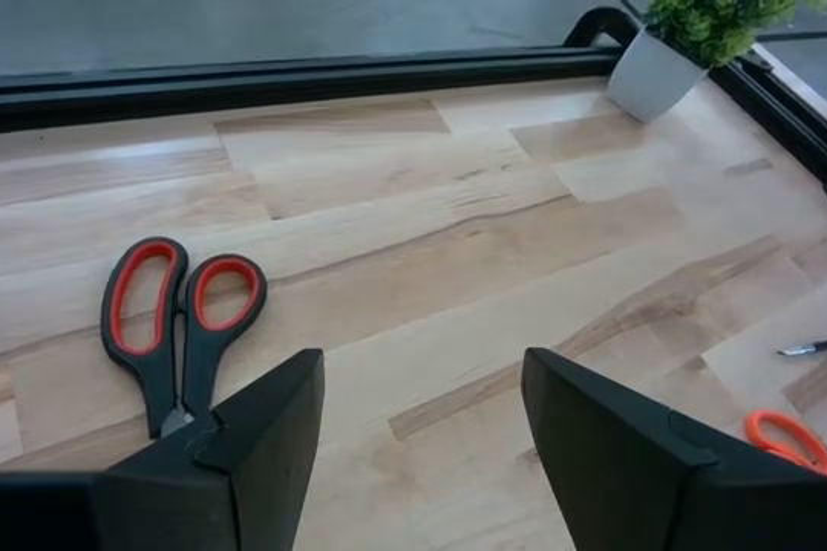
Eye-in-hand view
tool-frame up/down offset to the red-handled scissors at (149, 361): down: 5.5 cm
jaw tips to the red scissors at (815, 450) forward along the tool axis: 15.6 cm
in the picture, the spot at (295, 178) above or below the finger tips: above
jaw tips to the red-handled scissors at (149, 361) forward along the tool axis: 9.9 cm
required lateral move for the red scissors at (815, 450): right
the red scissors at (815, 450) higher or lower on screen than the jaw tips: lower
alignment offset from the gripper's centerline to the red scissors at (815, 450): right: 25.9 cm; down: 14.9 cm
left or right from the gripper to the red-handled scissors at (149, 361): left
